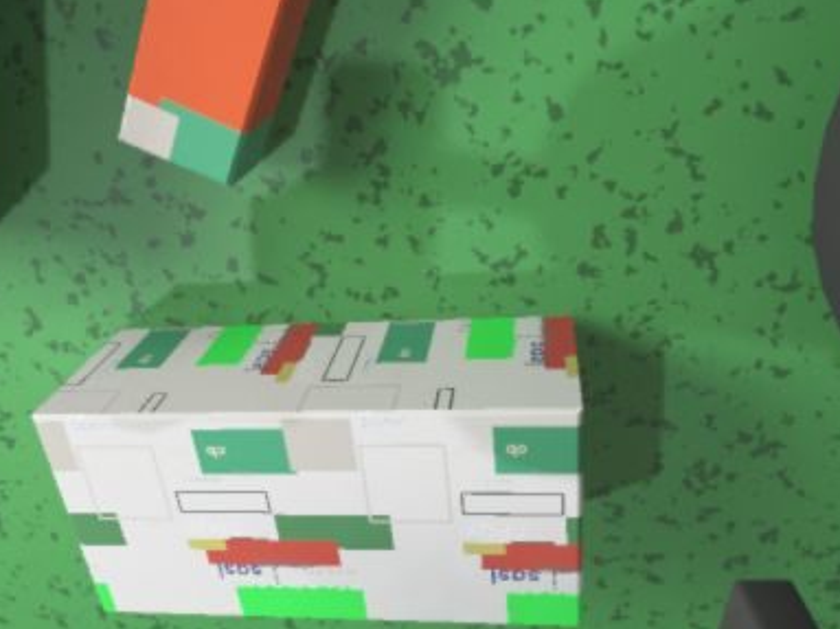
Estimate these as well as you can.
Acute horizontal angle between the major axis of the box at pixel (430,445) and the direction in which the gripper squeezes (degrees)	7°
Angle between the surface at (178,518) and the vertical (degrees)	90°
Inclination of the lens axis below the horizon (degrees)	63°
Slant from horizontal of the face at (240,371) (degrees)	90°
